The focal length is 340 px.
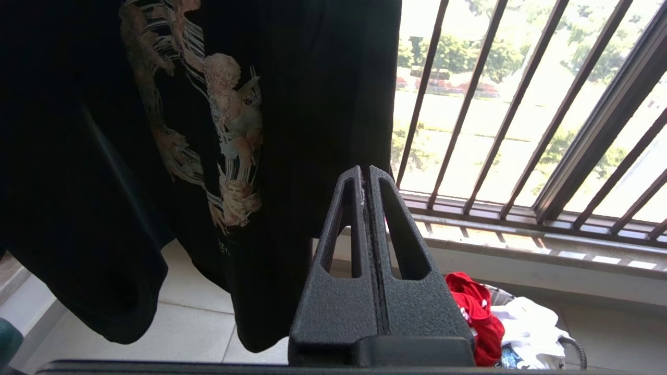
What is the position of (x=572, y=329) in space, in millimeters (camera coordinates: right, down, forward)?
(879, 506, 1228)

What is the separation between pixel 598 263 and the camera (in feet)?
3.682

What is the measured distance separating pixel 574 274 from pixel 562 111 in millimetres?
622

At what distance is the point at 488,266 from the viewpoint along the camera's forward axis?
1223 mm

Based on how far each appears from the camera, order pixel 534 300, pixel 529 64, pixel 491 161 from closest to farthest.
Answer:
1. pixel 529 64
2. pixel 491 161
3. pixel 534 300

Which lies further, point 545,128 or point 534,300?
point 534,300

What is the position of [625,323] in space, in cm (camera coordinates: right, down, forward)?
(108.7, 49.1, 124.9)

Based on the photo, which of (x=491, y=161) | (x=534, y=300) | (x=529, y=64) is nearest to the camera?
(x=529, y=64)

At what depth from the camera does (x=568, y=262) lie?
1.133m

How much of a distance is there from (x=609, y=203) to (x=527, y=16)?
76.3cm

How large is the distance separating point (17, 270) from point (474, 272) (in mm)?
1456

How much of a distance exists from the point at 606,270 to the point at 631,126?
0.501 meters

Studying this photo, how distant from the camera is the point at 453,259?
3.983 ft

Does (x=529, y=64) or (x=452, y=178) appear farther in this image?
(x=452, y=178)

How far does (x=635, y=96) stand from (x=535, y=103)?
22.9 cm

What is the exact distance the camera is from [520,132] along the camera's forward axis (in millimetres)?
993

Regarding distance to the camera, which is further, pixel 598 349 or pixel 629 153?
pixel 598 349

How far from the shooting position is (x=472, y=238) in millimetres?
1164

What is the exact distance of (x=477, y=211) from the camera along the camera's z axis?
3.874 feet

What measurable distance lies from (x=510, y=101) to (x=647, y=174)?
0.537 meters

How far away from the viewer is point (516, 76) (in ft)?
2.866

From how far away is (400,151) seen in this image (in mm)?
1065

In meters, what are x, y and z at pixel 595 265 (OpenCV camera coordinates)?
(0.884, 0.249, 1.129)
